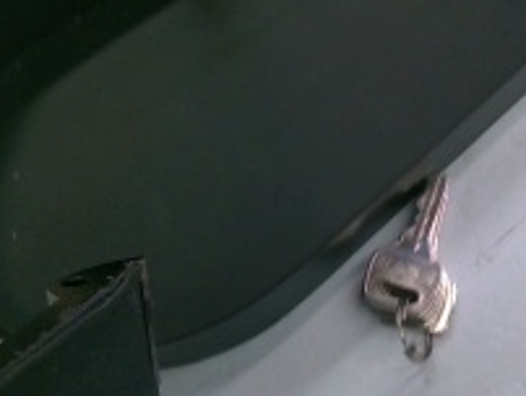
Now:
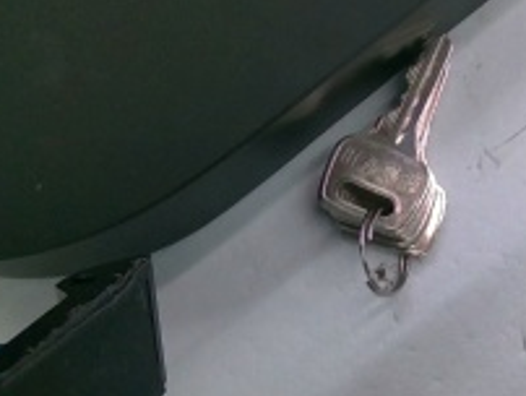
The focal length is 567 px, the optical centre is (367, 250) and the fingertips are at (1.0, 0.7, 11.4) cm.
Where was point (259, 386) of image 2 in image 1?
out of view
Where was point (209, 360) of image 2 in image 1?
out of view
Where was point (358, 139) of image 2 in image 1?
[386, 250]
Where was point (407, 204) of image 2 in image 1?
[427, 293]
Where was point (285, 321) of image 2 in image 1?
[342, 391]
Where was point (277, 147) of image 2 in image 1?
[327, 262]
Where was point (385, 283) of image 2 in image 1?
[416, 354]
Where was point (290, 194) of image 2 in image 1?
[339, 294]
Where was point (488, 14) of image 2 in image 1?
[471, 156]
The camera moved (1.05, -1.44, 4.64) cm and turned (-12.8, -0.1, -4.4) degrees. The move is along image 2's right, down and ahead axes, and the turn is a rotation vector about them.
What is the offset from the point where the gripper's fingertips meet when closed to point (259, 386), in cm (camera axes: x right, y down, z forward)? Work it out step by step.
Same point in image 1: out of view, so can't triangulate
Depth by eye ≈ 13.4 cm
Right of the camera = (x − centre x) × depth ÷ focal length = (259 − 367) × 13.4 ÷ 567 = -2.6 cm
Down from the camera = (y − centre y) × depth ÷ focal length = (386 − 250) × 13.4 ÷ 567 = 3.2 cm
From the fingertips = (right, down, depth) − fingertips = (-2.6, 3.2, 13.4) − (1.0, 0.7, 11.4) = (-3.6, 2.5, 2.0) cm
Would closing now pinch that exact spot? no
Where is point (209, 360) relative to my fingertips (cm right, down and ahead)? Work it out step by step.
Same point in image 1: out of view, so can't triangulate
Depth by eye ≈ 13.4 cm
Right of the camera = (x − centre x) × depth ÷ focal length = (209 − 367) × 13.4 ÷ 567 = -3.7 cm
Down from the camera = (y − centre y) × depth ÷ focal length = (360 − 250) × 13.4 ÷ 567 = 2.6 cm
From the fingertips = (right, down, depth) − fingertips = (-3.7, 2.6, 13.4) − (1.0, 0.7, 11.4) = (-4.7, 1.9, 2.0) cm
Would closing now pinch that exact spot? no
